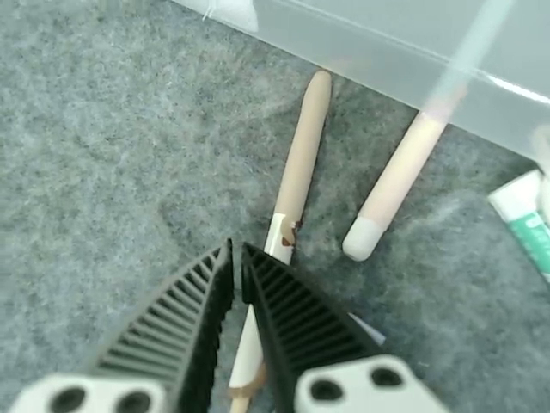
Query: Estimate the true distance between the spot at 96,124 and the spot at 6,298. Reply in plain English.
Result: The distance of the spot at 96,124 from the spot at 6,298 is about 0.082 m.
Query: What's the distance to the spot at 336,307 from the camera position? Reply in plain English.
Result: The spot at 336,307 lies at roughly 0.101 m from the camera.
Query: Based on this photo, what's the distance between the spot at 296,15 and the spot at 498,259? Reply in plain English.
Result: The spot at 498,259 lies at a distance from the spot at 296,15 of about 0.128 m.
